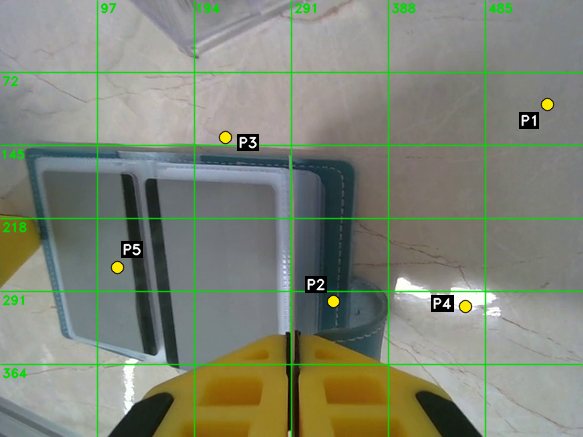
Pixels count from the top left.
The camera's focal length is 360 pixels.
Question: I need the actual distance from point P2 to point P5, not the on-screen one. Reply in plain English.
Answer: 0.098 m or so.

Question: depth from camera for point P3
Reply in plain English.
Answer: Around 0.133 m.

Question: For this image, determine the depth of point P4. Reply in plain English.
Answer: Point P4 sits about 0.117 m away.

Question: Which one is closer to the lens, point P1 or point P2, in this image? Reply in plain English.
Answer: Point P1, by the look of it.

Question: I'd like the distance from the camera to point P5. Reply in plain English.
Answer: 0.159 m or so.

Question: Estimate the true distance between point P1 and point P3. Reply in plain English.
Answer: Approximately 0.100 m.

